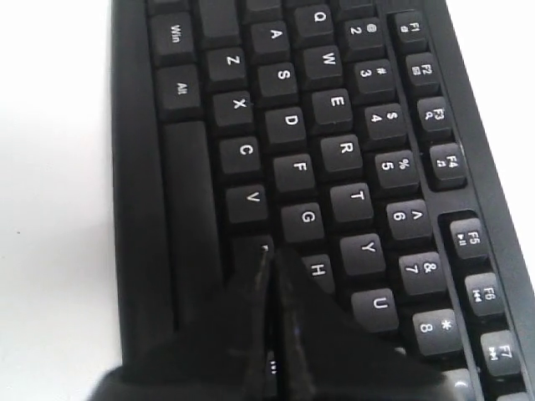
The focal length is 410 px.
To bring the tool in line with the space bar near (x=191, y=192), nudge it left.
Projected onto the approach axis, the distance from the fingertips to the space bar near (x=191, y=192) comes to 3.9 centimeters.
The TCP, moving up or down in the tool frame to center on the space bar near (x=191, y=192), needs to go 1.8 centimeters up.
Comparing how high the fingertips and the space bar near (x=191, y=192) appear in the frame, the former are lower.
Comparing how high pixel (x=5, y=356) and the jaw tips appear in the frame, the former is lower.
